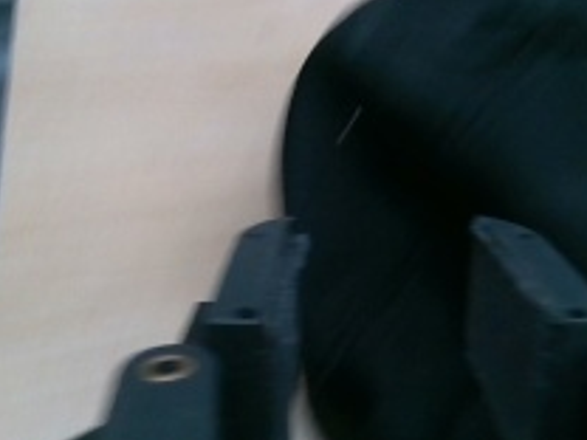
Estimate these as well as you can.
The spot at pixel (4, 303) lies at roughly 22.8 cm from the camera.
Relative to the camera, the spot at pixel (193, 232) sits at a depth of 25.0 cm.
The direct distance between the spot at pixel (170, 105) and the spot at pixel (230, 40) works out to 5.8 cm.
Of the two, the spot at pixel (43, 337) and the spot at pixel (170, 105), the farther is the spot at pixel (170, 105).
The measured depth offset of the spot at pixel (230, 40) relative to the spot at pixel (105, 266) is 9.1 cm.
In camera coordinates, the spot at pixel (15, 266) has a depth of 23.9 cm.
